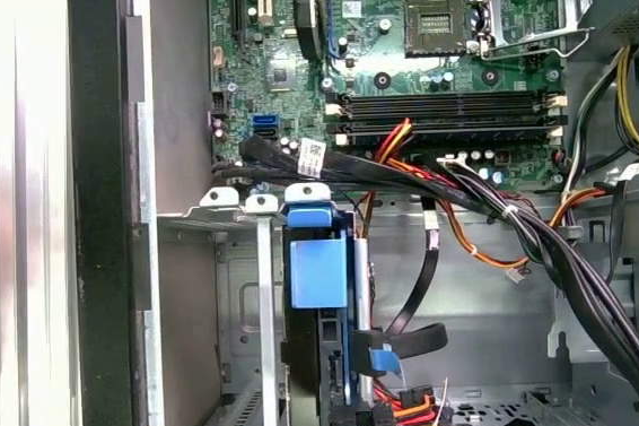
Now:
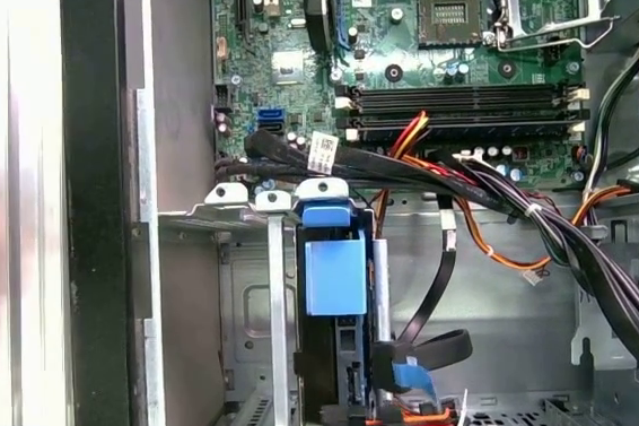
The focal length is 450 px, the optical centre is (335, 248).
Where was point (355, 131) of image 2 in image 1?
[344, 136]
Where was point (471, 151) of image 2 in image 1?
[455, 156]
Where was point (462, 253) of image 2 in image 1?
[447, 252]
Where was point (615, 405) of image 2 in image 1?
[592, 396]
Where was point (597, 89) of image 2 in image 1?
[576, 96]
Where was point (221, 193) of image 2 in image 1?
[215, 197]
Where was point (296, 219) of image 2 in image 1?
[283, 220]
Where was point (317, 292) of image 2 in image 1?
[302, 287]
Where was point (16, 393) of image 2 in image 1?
[22, 384]
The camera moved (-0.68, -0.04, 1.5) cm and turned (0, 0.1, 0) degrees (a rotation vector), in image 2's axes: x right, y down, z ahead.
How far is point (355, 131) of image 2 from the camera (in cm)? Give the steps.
Same point in image 1: (344, 136)
Lens distortion: small
Corrected for the turn = (344, 136) rotated by (0, -0.1, 0) degrees = (343, 136)
Shift in x = 343 - 355 = -12 px
Pixels from centre = 343 - 335 = 8 px
Depth = (focal length × move right - pixels from centre × move ahead) / shift = (450 × (-0.68) - 8 × 1.5) / (-12) = (-306 - 12) / (-12) = -318 / (-12) = 26.5 cm
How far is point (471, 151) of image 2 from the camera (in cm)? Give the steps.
Same point in image 1: (455, 156)
Lens distortion: small
Corrected for the turn = (455, 156) rotated by (0, -0.1, 0) degrees = (454, 156)
Shift in x = 454 - 471 = -17 px
Pixels from centre = 454 - 335 = 119 px
Depth = (focal length × move right - pixels from centre × move ahead) / shift = (450 × (-0.68) - 119 × 1.5) / (-17) = (-306 - 178.5) / (-17) = -484.5 / (-17) = 28.5 cm
